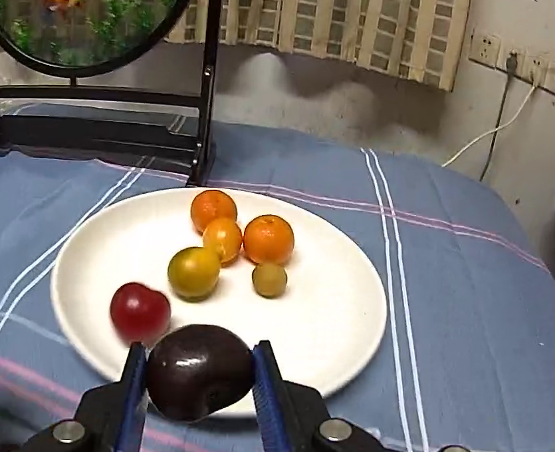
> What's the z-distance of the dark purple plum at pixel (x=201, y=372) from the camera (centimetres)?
around 10.2 cm
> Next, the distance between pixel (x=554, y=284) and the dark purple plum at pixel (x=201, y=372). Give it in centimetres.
around 49.4 cm
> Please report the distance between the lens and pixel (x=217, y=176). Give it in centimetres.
around 49.2 cm
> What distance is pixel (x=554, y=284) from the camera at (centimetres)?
around 42.4 cm
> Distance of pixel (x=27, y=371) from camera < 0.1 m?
no
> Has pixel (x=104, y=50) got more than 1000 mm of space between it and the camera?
no
